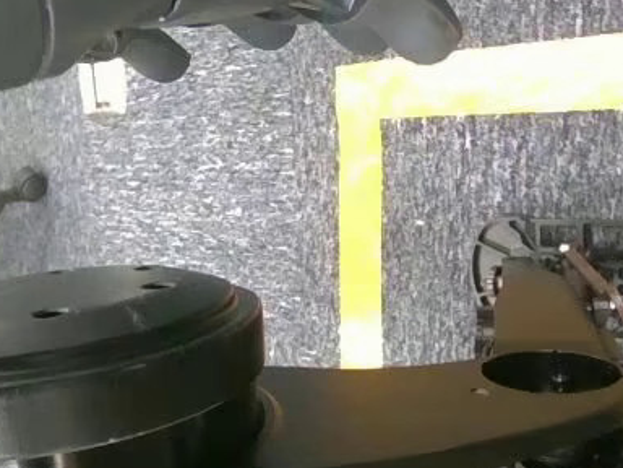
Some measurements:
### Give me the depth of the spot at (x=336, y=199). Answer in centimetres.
82.3

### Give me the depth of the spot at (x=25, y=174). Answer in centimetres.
130.9

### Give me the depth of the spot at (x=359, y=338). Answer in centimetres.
82.9

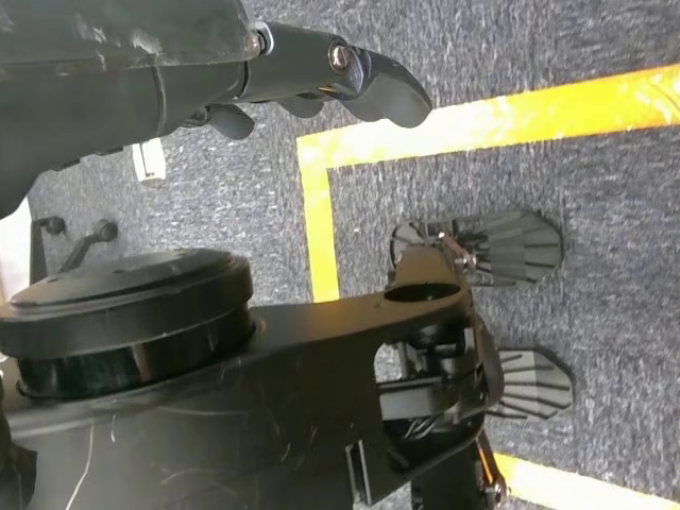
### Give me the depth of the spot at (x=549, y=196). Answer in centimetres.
59.1

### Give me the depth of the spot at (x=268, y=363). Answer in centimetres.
20.1

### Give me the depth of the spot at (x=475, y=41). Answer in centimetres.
60.6

